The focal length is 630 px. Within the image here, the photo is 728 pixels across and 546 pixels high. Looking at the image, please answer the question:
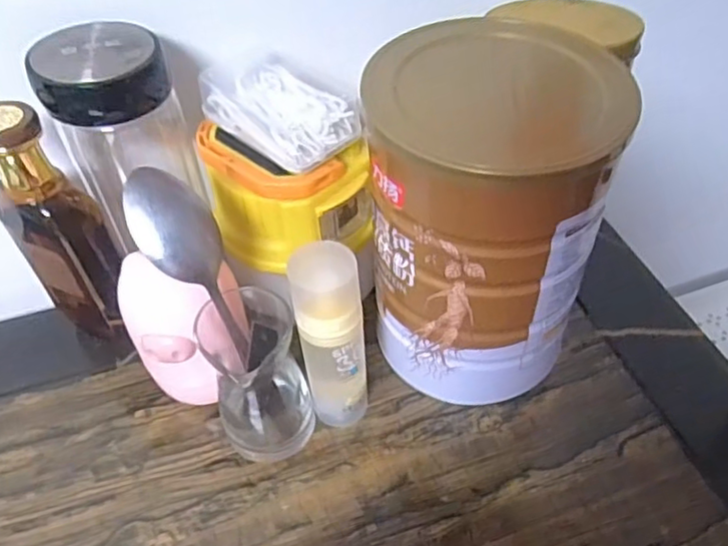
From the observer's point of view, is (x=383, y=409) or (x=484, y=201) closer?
(x=484, y=201)

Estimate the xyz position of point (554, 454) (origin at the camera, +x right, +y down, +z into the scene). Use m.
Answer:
(0.115, 0.110, 0.366)

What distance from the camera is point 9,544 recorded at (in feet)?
1.136

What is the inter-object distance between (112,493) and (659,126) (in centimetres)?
89.4

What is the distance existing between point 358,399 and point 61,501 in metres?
0.177

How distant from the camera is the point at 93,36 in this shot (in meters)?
0.337

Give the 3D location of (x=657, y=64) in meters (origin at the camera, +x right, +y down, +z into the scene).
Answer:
(0.444, -0.314, 0.936)

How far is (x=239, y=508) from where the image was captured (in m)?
0.355

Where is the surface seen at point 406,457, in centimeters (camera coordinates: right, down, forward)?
(2.6, 11.1, 37.2)

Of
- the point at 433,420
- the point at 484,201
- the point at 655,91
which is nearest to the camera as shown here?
the point at 484,201

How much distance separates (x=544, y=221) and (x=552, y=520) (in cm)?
17.4

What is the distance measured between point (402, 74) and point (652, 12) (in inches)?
30.00

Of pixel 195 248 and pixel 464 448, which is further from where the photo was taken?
pixel 464 448

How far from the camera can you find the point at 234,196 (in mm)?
369

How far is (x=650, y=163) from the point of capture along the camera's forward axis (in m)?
0.980

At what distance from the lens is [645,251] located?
3.481 ft

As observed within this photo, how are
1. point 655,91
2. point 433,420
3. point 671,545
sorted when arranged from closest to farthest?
point 671,545, point 433,420, point 655,91

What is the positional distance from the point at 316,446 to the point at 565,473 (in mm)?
150

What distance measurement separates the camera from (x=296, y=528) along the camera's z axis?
1.134ft

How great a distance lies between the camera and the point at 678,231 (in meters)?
0.992

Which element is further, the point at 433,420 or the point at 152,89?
the point at 433,420

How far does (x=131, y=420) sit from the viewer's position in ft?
1.299

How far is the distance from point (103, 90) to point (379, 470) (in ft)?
0.828
